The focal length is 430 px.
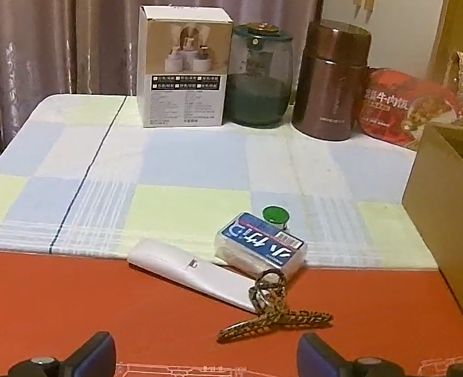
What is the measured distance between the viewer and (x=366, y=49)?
673 millimetres

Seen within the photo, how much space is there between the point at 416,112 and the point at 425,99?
31 mm

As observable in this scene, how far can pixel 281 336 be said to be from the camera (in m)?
0.374

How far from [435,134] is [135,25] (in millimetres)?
1250

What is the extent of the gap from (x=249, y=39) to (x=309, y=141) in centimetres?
19.5

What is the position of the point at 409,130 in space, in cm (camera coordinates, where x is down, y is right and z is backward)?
(-11.1, 32.5, -74.3)

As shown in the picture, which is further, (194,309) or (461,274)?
(461,274)

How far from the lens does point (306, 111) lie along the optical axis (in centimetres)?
73.2

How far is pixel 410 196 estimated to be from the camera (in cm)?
56.3

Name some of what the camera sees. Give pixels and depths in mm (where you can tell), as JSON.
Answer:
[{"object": "white carton", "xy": [185, 67], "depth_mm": 657}, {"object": "brown flask", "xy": [331, 82], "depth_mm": 690}, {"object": "key ring", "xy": [269, 283]}, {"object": "glass jar", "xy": [259, 76]}, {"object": "red food pack", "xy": [408, 105], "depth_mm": 732}, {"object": "blue label", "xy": [261, 245], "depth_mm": 432}]

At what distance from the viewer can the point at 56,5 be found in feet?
4.625

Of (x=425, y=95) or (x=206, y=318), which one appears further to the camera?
(x=425, y=95)

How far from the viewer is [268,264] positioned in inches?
16.45

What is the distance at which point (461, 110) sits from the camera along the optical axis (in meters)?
0.703

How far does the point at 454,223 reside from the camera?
0.447 meters

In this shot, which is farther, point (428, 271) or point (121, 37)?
point (121, 37)

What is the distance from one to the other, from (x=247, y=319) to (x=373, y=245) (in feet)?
0.659

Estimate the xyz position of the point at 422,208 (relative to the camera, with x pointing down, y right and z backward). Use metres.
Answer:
(0.021, 0.249, -0.528)
